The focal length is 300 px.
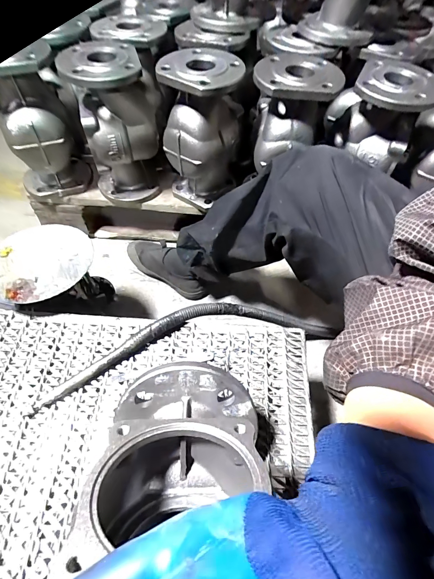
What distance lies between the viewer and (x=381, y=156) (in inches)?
23.60

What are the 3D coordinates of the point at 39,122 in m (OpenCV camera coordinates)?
(-0.346, -0.327, 0.593)

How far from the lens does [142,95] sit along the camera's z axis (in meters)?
0.662

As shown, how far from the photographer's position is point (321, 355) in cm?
69.3

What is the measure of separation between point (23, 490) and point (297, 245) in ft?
1.515

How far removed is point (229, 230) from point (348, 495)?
1.412ft

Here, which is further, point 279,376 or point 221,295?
point 221,295

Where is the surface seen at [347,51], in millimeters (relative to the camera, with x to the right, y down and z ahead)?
(261, -477, 608)

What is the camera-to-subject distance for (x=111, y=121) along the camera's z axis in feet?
2.000

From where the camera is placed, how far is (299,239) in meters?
0.425

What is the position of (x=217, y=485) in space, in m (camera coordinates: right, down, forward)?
(0.000, 0.178, 0.276)

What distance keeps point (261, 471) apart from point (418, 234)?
7.89 inches

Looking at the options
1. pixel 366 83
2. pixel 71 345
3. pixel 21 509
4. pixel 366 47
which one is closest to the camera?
pixel 21 509

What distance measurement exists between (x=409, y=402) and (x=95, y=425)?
0.371 m

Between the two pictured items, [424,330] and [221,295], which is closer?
[424,330]

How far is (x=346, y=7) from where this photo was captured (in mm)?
576

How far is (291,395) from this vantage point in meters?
0.426

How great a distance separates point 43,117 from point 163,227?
39.1 centimetres

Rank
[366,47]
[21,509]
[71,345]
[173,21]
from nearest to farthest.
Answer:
1. [21,509]
2. [71,345]
3. [366,47]
4. [173,21]

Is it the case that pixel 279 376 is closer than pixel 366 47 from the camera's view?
Yes

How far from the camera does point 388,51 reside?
0.600 metres

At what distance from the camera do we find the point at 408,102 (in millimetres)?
513

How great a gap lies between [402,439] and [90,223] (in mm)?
838
